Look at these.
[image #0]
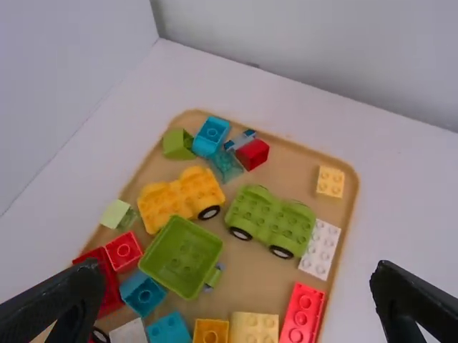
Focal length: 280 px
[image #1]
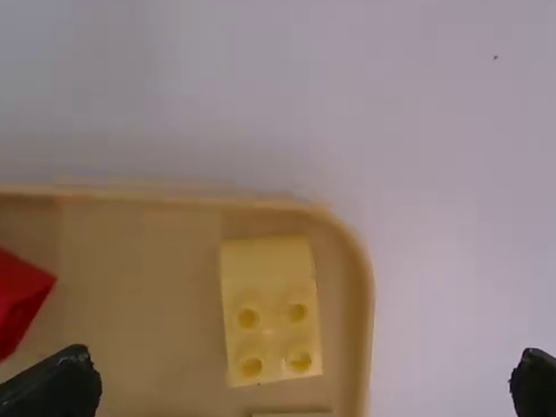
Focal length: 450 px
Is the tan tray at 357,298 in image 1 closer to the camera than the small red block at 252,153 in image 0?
Yes.
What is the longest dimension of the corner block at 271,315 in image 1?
49mm.
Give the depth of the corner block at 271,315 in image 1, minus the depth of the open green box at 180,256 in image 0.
-146mm.
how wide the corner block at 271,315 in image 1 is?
32mm.
